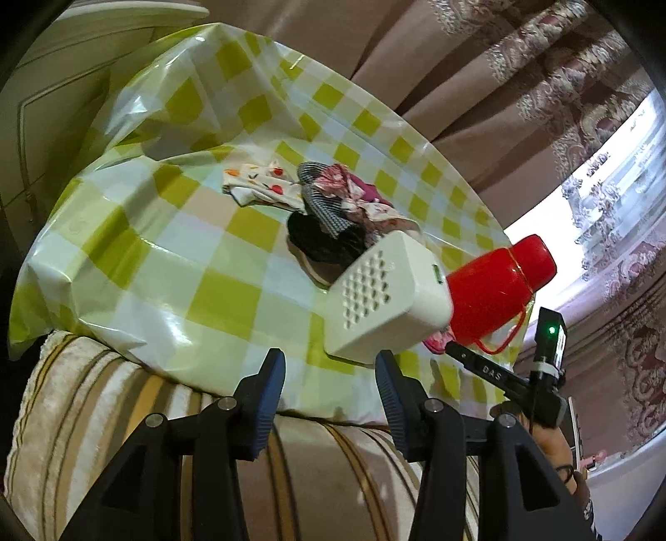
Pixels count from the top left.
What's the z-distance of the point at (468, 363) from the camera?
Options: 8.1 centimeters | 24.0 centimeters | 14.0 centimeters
24.0 centimeters
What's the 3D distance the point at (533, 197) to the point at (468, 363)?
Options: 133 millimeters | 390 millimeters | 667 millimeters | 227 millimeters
667 millimeters
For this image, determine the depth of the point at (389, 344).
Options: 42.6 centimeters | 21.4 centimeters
21.4 centimeters
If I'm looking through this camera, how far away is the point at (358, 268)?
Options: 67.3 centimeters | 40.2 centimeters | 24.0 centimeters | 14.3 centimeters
24.0 centimeters
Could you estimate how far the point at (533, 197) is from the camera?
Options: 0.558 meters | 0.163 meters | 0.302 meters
0.558 meters
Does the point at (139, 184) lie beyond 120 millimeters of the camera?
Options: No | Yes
Yes
